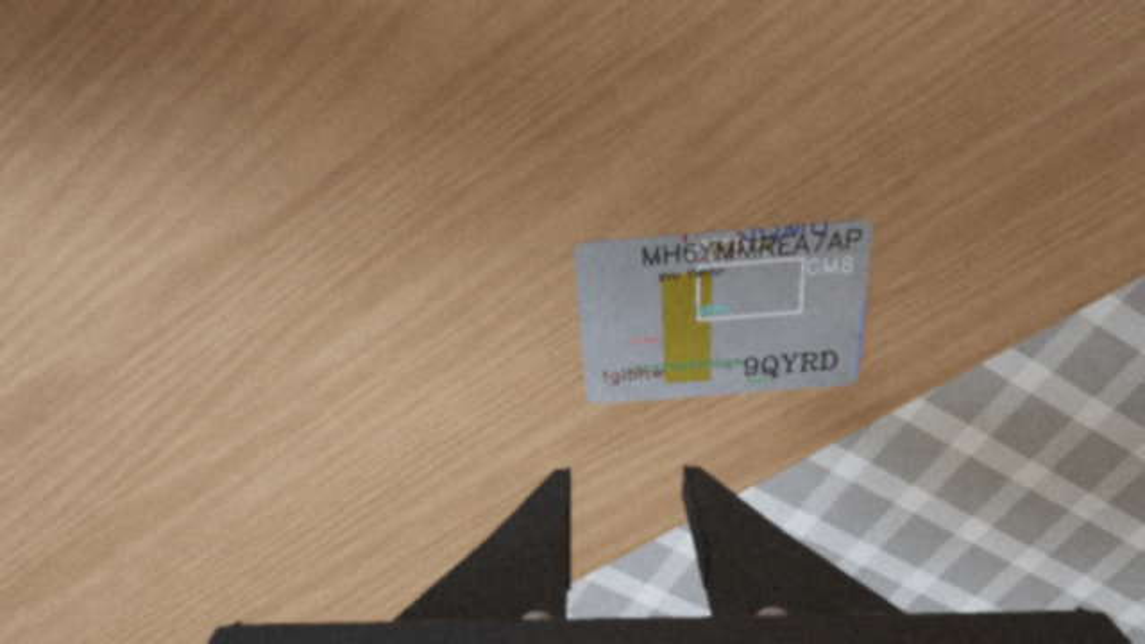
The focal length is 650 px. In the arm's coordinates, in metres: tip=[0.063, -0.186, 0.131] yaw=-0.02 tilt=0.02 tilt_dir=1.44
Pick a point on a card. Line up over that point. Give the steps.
Card: pixel (723, 310)
Spot straight below the gripper: (611, 359)
Error right in the picture: about 0.034 m
Error up in the picture: about 0.016 m
Picture right, in the arm's axes = (cos(yaw), sin(yaw)) = (cos(-0.02), sin(-0.02)) = (1.000, -0.020)
Picture up, in the arm's axes = (-sin(yaw), cos(yaw)) = (0.020, 1.000)
Move = error right * picture right + error up * picture up = 0.034 * (1.000, -0.020) + 0.016 * (0.020, 1.000) = (0.034, 0.015) m
Target = tip + move = (0.063, -0.186) + (0.034, 0.015) = (0.097, -0.171) m
Distance to move = sqrt(0.034^2 + 0.015^2) = 0.037 m
Lined up to begin with (within 0.02 m)? 0.037 >= 0.02, so no
